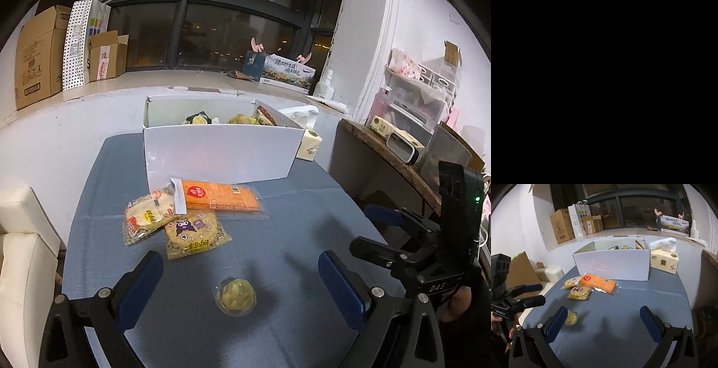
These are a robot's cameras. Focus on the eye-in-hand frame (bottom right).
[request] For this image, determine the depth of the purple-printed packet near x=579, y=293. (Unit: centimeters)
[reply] Somewhere near 28.1 centimeters.
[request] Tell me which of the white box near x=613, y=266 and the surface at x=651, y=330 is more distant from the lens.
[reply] It would be the white box near x=613, y=266.
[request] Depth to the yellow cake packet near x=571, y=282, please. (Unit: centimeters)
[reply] Approximately 31.3 centimeters.
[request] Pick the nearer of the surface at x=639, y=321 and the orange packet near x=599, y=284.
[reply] Looks like the surface at x=639, y=321.
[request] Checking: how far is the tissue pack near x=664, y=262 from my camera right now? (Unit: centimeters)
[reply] Its depth is about 28.8 centimeters.
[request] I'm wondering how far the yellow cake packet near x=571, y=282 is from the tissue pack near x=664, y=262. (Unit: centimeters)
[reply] ~38.1 centimeters
